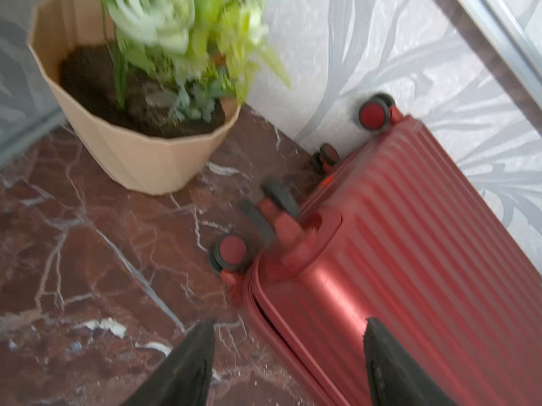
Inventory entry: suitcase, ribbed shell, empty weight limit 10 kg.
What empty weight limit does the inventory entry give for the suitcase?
10 kg

For this photo, is the surface at column 310, row 166 or the plant pot @ column 134, row 154 closer to the camera?
The plant pot @ column 134, row 154.

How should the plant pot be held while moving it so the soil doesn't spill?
Upright, with a steady grip

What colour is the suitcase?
The suitcase is red.

Estimate how far the surface at column 356, row 129 lies from the plant pot @ column 134, row 154 in the physical scene.
Approximately 45.0 cm.

Could you check which is nearer to the camera, the surface at column 356, row 129 or the surface at column 86, row 260?
The surface at column 86, row 260.

Tell me how far it is between the surface at column 200, row 112 and the surface at column 375, row 196.
Approximately 24.8 cm.

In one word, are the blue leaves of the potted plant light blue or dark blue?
Green

